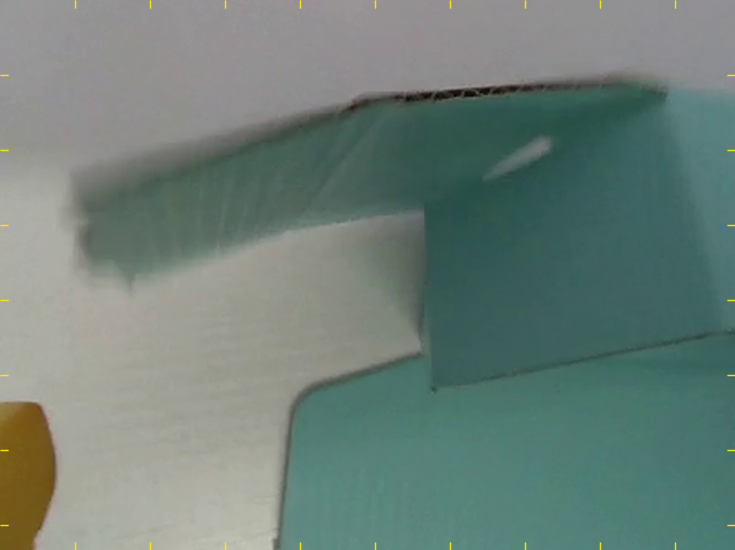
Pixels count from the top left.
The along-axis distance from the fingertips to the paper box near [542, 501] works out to 0.078 meters.
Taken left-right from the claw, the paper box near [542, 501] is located 0.042 meters to the right.
